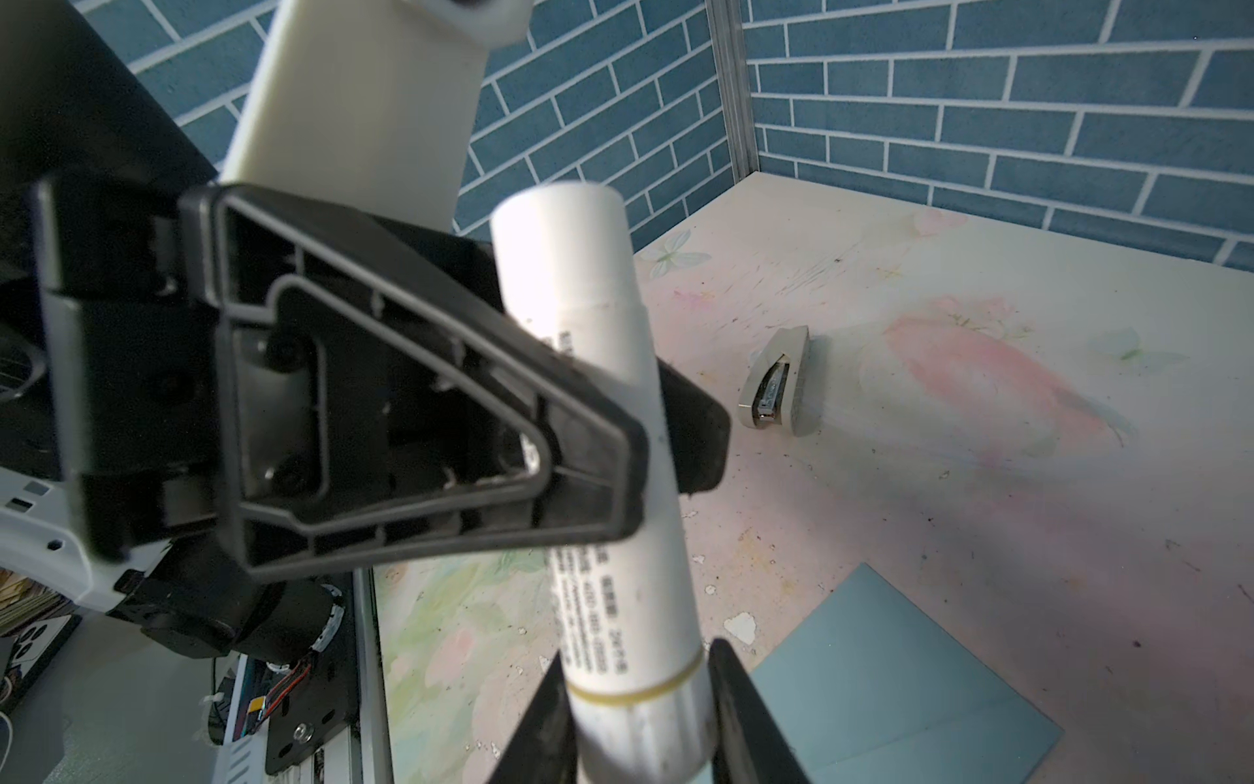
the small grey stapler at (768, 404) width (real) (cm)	4.5
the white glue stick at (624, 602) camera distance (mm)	64
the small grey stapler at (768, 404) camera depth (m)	0.380
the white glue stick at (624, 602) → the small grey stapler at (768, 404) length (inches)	13.3
